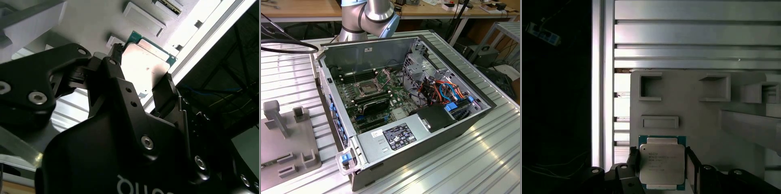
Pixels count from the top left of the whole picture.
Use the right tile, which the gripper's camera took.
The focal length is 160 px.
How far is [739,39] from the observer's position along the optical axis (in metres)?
0.258

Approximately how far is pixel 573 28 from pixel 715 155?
1.168 meters

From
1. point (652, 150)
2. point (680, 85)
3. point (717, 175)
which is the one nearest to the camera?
point (717, 175)

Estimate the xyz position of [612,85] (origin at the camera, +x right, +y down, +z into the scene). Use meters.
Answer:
(-0.063, -0.023, 0.261)

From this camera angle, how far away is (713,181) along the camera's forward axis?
0.300ft

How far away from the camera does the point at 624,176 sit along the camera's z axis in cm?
9.5

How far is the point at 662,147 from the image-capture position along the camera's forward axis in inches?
5.92

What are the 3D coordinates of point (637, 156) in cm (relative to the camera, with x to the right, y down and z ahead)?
(-1.2, 5.0, 14.1)

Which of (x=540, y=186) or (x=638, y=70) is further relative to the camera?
(x=540, y=186)

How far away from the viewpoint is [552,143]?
1.099m

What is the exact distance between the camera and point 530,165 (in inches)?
43.80

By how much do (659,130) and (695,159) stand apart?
118 millimetres

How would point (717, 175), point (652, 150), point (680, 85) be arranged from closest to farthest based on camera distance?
point (717, 175) → point (652, 150) → point (680, 85)

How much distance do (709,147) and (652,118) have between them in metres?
0.104

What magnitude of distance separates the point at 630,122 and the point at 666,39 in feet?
0.476

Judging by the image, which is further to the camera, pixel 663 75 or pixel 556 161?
pixel 556 161

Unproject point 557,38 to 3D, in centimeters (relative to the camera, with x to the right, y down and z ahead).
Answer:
(-62.9, -41.6, 106.5)

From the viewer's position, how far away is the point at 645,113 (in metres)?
0.254

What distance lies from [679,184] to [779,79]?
0.242 metres

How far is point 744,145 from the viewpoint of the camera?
25.5 centimetres

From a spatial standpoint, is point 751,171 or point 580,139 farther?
point 580,139

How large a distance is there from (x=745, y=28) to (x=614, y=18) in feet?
0.706

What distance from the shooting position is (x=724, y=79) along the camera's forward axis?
0.720 feet
